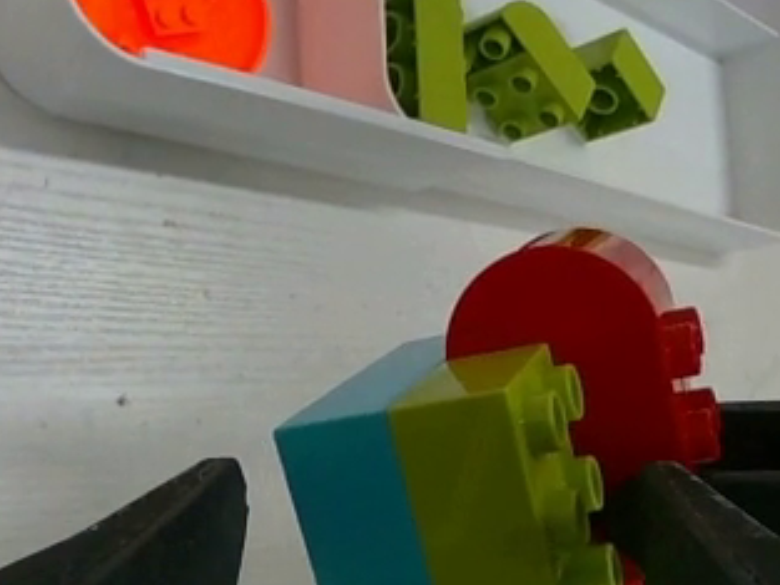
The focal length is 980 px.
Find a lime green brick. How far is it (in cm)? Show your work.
Pixel: (504, 499)
Edges: (423, 542), (600, 502)
Span in pixels = √((600 - 423)² + (542 - 502)²) = 181 px
True span ≈ 2.9 cm
Depth = focal length · true span / span in pixels = 980 · 2.9 / 181 = 15.7 cm
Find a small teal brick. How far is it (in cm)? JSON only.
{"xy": [332, 446], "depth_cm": 14.8}
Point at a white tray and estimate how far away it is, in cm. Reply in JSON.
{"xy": [689, 180], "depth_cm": 44.9}
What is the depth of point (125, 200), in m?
0.246
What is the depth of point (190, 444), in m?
0.253
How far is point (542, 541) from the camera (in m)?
0.144
